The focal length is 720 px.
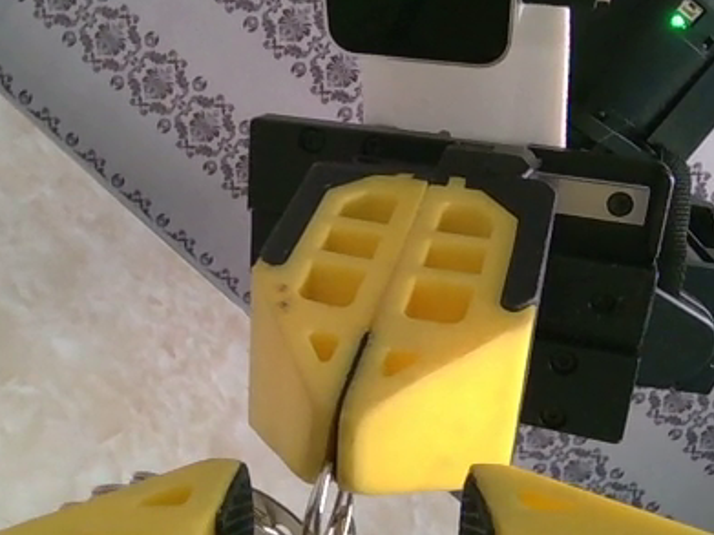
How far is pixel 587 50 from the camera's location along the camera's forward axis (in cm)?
21.8

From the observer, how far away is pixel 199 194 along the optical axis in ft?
2.343

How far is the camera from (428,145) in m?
0.169

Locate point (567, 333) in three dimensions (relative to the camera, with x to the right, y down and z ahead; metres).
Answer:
(0.051, 0.016, 0.174)

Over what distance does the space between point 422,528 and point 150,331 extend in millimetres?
289

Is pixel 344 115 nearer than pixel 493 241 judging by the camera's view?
No

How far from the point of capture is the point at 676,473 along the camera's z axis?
77.1cm

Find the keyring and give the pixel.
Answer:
[322, 521]

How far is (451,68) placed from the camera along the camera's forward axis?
16.6 centimetres

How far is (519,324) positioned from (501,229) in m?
0.025

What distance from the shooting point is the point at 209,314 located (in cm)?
61.3

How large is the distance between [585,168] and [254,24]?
53.3cm

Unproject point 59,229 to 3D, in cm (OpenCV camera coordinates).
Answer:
(-22.7, -2.9, 54.5)

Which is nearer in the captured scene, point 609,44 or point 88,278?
point 609,44

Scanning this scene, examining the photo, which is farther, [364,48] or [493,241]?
[364,48]

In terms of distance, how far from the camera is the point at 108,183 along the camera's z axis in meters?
0.720

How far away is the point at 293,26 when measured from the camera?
0.640 meters

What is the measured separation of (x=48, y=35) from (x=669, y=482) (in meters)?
0.780
